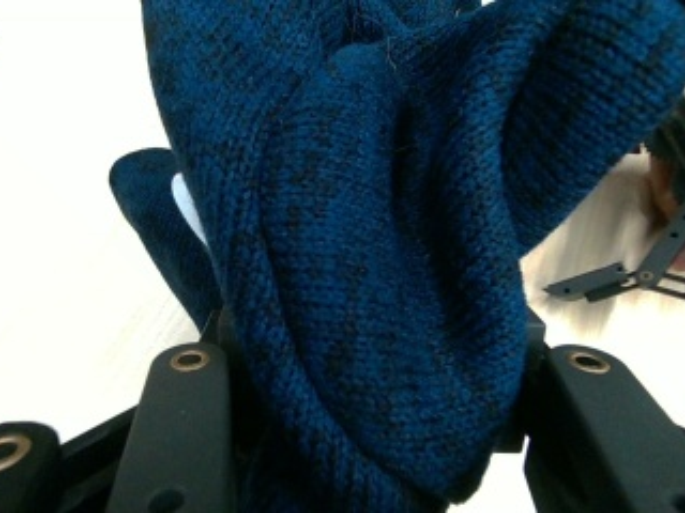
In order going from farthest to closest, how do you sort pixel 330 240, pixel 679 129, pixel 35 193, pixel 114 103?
pixel 114 103
pixel 35 193
pixel 679 129
pixel 330 240

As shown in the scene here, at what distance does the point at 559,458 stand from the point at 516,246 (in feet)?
0.104

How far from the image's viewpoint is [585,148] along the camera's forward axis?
2.51 inches

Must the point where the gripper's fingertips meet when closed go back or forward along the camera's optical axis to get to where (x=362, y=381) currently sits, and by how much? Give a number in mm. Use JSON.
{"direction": "back", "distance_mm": 47}

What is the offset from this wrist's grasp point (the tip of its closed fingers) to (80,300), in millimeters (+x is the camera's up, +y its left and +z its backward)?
(-15, 141, -121)

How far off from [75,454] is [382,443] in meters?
0.043

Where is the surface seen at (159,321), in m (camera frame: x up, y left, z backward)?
(-0.034, 0.095, -0.237)

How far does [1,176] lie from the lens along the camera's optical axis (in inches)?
10.03

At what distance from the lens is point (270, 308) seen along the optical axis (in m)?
0.067

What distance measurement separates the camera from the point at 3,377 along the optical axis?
0.215 m

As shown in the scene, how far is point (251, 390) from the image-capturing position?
0.073m

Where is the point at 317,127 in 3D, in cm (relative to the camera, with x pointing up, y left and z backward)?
(1.9, 0.4, -6.8)

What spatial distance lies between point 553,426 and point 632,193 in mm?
300

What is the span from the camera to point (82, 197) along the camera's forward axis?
257 millimetres

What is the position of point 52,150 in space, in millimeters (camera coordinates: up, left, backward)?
(63, 172, -266)

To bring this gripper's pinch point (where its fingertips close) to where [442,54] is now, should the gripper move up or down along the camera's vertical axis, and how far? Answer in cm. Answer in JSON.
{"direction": "up", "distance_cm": 3.8}

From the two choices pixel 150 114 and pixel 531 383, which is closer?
pixel 531 383

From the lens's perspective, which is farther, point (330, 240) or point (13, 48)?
point (13, 48)

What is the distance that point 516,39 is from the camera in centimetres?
6.3

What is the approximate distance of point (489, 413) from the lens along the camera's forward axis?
0.071 m

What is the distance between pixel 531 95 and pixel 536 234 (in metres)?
0.021

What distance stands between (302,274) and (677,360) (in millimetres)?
291

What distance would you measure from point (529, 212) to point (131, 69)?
0.303 m

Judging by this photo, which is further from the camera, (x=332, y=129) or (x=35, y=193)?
(x=35, y=193)

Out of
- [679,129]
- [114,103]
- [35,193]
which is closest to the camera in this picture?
[679,129]

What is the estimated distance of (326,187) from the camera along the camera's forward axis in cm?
6.7

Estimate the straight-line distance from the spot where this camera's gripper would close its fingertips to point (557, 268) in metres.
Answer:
0.214
